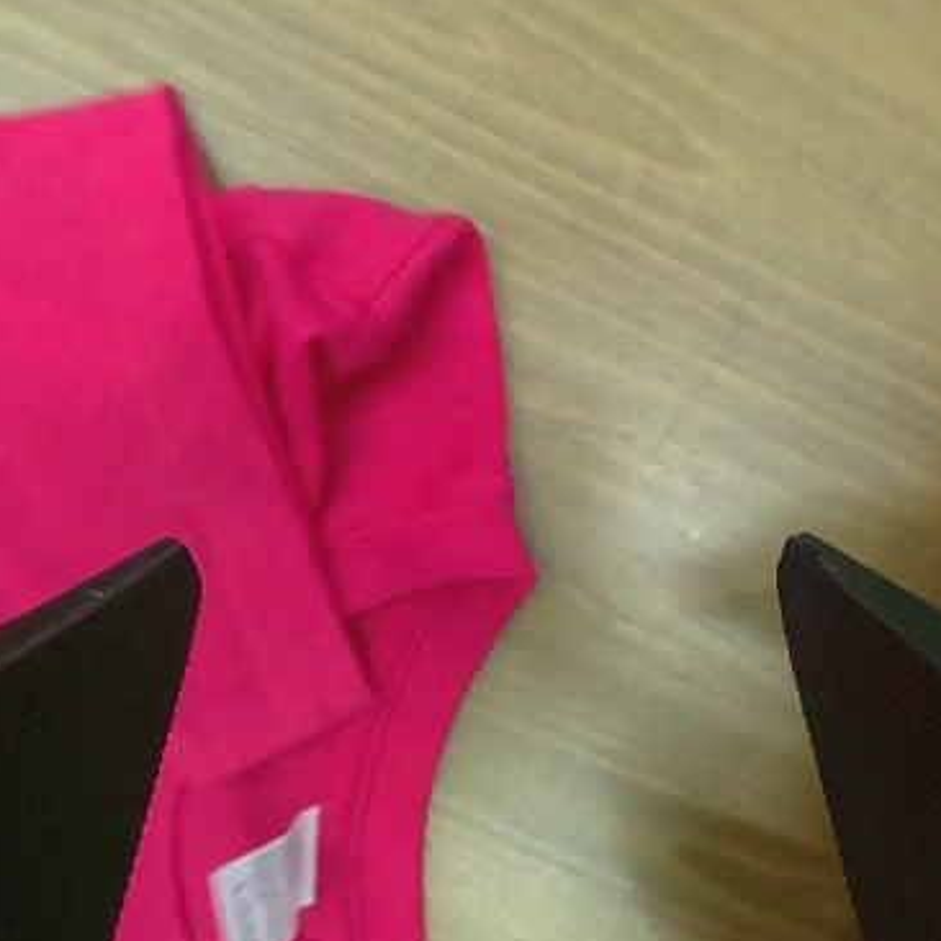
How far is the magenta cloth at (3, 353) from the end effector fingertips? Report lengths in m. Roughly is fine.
0.16 meters
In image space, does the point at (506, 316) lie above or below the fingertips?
above
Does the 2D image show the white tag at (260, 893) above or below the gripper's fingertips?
below
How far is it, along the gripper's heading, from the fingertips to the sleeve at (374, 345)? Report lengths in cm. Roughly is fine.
9 centimeters
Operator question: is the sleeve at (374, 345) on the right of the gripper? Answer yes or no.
no
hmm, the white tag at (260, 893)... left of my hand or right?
left
